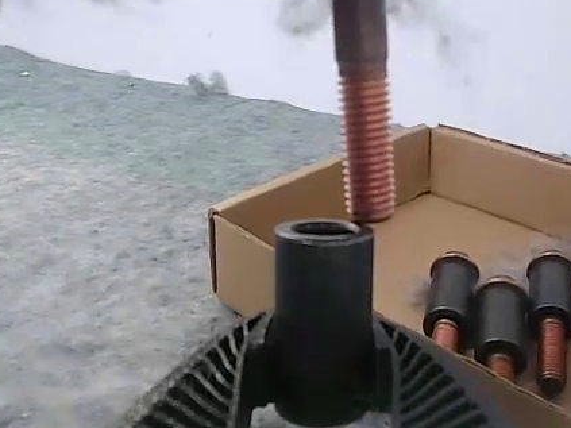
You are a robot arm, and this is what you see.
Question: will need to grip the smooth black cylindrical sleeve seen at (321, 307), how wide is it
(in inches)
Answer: 0.8

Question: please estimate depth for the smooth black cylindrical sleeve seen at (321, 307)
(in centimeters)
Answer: 10.8

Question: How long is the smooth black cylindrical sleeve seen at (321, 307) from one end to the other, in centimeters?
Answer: 3.8

